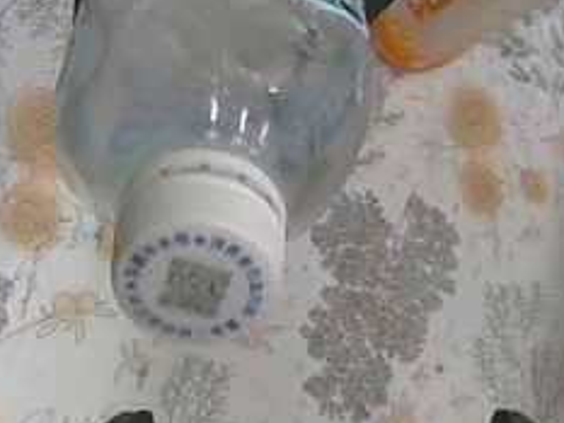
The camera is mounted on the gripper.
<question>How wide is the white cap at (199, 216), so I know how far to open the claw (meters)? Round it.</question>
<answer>0.03 meters</answer>
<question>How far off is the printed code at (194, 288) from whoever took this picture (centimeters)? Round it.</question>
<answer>16 centimeters</answer>
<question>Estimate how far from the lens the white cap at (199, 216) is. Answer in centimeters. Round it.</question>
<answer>15 centimeters</answer>
